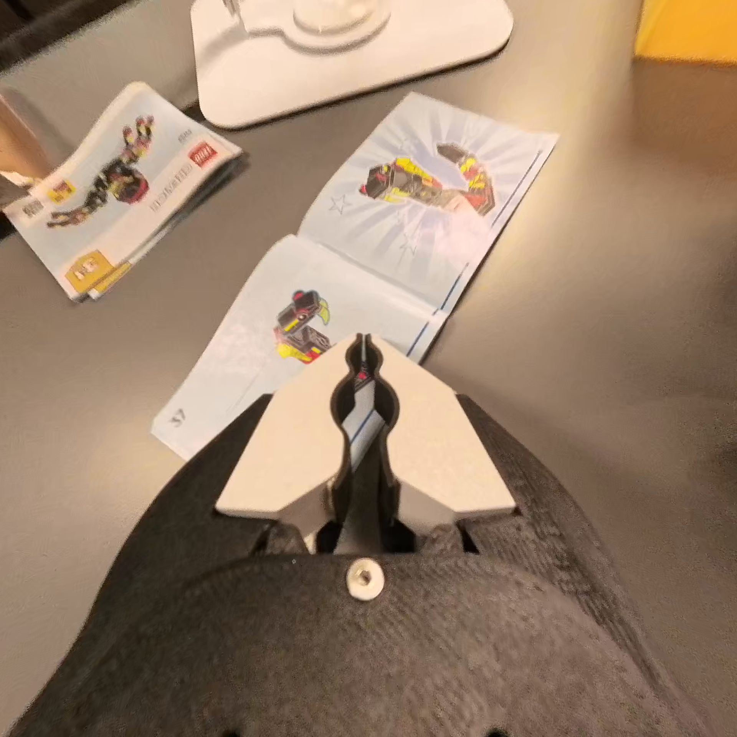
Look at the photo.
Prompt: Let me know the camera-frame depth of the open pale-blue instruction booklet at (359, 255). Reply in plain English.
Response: Roughly 0.174 metres.

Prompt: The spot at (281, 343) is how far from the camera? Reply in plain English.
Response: Somewhere near 0.163 metres.

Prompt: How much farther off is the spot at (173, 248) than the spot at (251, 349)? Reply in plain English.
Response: My estimate is 0.031 metres.

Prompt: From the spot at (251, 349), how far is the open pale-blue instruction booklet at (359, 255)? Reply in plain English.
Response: They're about 0.079 metres apart.

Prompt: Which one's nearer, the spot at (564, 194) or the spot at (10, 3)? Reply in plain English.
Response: Closer: the spot at (564, 194)

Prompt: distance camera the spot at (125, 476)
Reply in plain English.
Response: 0.158 metres or so.

